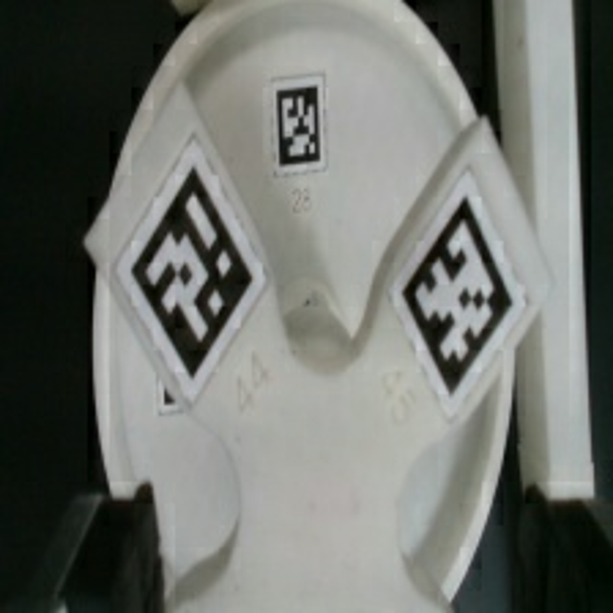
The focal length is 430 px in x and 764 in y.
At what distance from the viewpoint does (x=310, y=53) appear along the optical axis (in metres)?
0.206

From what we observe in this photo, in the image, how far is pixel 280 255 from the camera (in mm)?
213

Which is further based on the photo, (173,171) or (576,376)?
(576,376)

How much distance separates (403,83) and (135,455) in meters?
0.166

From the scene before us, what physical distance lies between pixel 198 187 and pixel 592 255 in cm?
20.8

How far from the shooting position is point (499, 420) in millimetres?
208

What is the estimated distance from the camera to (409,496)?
0.739 ft

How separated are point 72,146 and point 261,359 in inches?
6.21

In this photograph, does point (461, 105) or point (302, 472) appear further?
point (461, 105)

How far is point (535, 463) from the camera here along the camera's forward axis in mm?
215

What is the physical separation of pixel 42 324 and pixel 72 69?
72mm

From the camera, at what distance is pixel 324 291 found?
0.214 m

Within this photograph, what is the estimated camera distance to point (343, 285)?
21.5 cm

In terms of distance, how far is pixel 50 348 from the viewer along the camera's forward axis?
21.7cm

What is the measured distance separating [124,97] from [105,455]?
0.315ft

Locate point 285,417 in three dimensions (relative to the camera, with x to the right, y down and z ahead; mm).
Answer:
(-6, 16, 103)

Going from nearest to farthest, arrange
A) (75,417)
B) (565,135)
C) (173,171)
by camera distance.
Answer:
(173,171)
(565,135)
(75,417)

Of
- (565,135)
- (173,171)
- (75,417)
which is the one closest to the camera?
(173,171)

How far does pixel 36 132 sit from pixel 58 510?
10.7 centimetres

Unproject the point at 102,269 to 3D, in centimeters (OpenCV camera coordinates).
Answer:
(-4.7, -0.4, 9.7)

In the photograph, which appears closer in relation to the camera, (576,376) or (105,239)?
(105,239)

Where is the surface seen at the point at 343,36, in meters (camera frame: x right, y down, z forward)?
(0.015, -0.070, 0.204)

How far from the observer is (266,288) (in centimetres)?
10.0
